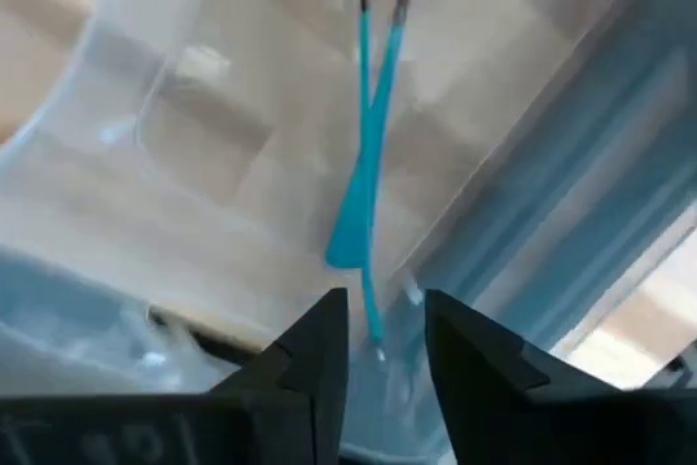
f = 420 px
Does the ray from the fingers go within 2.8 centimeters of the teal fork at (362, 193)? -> yes
